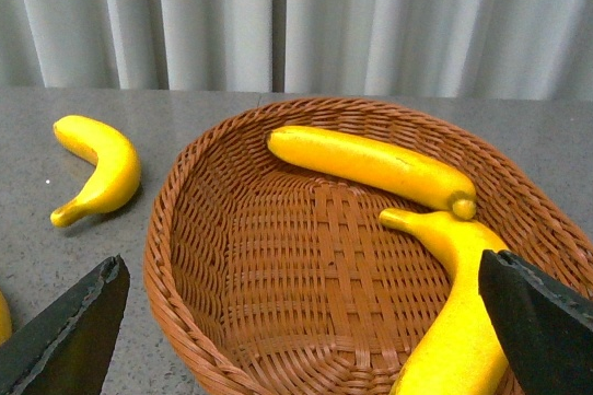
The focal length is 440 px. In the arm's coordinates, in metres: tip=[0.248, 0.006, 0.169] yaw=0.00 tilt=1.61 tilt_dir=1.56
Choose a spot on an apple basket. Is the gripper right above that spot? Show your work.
Apple basket: at (294, 303)
Going straight down, the gripper lands: below the picture
Error right in the picture ≈ 0.015 m
Error up in the picture ≈ 0.129 m
Picture right, in the arm's axes = (cos(yaw), sin(yaw)) = (cos(0.00), sin(0.00)) = (1.000, 0.000)
Picture up, in the arm's axes = (-sin(yaw), cos(yaw)) = (0.000, 1.000)
Move = error right × picture right + error up × picture up = 0.015 × (1.000, 0.000) + 0.129 × (0.000, 1.000) = (0.015, 0.129) m
New position = tip + move = (0.248, 0.006) + (0.015, 0.129) = (0.263, 0.135) m
Length of the move = √(0.015² + 0.129²) = 0.130 m
Lined up (within 0.02 m)? 0.130 ≥ 0.02, so no
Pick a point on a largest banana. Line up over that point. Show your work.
Largest banana: at (450, 374)
Going straight down, the gripper lands: below the picture
Error right in the picture ≈ 0.077 m
Error up in the picture ≈ 0.049 m
Picture right, in the arm's axes = (cos(yaw), sin(yaw)) = (cos(0.00), sin(0.00)) = (1.000, 0.000)
Picture up, in the arm's axes = (-sin(yaw), cos(yaw)) = (0.000, 1.000)
Move = error right × picture right + error up × picture up = 0.077 × (1.000, 0.000) + 0.049 × (0.000, 1.000) = (0.077, 0.049) m
New position = tip + move = (0.248, 0.006) + (0.077, 0.049) = (0.325, 0.055) m
Length of the move = √(0.077² + 0.049²) = 0.091 m
Already lined up (within 0.02 m)? 0.091 ≥ 0.02, so no
